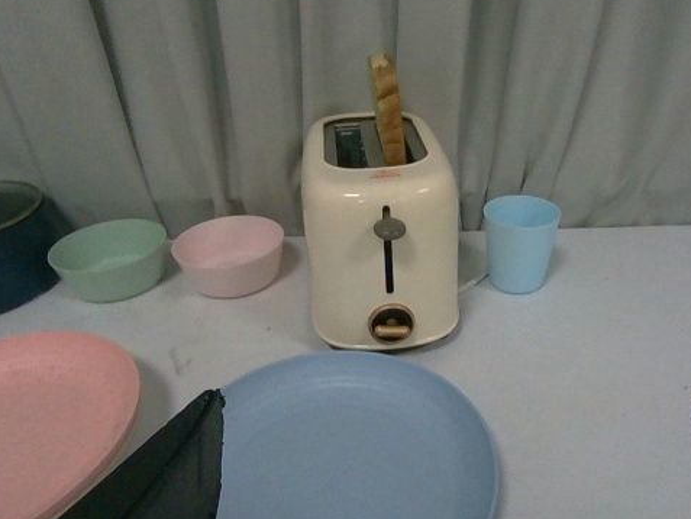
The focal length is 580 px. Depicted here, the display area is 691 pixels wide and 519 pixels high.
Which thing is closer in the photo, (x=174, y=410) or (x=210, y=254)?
(x=174, y=410)

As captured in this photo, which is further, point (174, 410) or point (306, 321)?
point (306, 321)

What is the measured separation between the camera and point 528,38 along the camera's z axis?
0.556 m

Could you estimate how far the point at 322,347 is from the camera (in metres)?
0.538

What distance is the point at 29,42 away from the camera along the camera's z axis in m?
0.587

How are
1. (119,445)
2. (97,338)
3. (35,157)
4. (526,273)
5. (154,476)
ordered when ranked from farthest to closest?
1. (35,157)
2. (526,273)
3. (97,338)
4. (119,445)
5. (154,476)

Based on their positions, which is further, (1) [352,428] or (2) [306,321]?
(2) [306,321]

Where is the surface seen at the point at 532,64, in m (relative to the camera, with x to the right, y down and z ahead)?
(0.189, -0.198, 0.571)

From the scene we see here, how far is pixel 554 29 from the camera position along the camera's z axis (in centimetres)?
55.1

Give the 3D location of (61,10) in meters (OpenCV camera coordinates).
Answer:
(-0.271, -0.238, 0.571)

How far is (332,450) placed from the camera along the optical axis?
424mm

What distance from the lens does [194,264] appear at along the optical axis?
25.62 inches

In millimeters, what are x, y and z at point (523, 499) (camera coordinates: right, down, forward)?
(119, 160, 375)

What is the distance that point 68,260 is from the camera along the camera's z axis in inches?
25.71

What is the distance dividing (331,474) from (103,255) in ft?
1.380

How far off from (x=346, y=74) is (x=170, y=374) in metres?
0.339

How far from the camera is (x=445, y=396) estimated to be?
442mm

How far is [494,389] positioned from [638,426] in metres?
0.112

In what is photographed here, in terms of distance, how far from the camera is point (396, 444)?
422 millimetres

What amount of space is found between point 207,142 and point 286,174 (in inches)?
3.54

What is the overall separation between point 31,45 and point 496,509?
0.595m

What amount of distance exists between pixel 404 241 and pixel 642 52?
0.349m

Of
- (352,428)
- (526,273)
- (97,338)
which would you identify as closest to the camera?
(352,428)
